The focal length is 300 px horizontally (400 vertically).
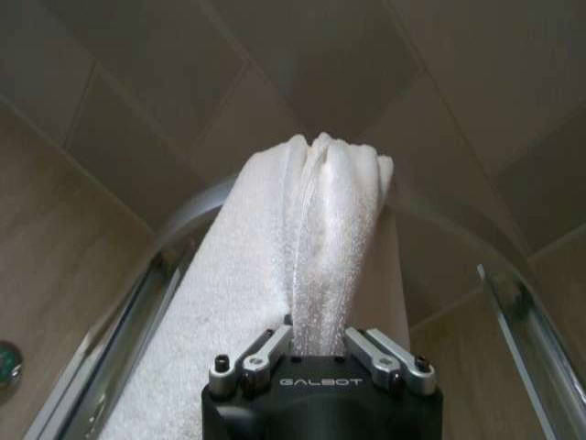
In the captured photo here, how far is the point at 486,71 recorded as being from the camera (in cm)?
68.5

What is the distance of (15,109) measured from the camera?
0.871 metres

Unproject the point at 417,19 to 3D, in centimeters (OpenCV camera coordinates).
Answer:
(27.2, -34.3, 65.6)

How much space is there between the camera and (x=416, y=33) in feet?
2.187

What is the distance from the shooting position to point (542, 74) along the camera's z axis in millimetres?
675

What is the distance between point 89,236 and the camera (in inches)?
34.97

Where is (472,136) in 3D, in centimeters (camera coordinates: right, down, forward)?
(45.5, -17.2, 75.3)

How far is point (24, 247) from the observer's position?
0.763 metres

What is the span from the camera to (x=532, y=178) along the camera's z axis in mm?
783

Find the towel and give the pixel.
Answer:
(311,239)

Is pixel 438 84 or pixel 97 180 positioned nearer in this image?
pixel 438 84

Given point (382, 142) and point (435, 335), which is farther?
point (435, 335)

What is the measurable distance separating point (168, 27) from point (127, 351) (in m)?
0.587

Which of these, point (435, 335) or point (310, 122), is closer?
point (310, 122)

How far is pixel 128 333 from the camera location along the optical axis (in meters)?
0.458

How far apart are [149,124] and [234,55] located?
0.304 metres

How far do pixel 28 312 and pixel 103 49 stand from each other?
1.718 ft
